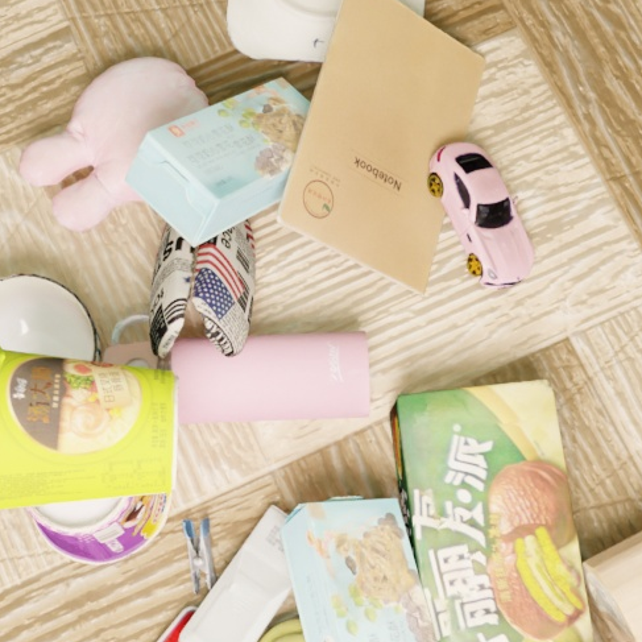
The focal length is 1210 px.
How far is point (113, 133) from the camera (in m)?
0.933
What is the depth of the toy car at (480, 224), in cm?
93.0
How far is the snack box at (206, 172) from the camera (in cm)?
90.6
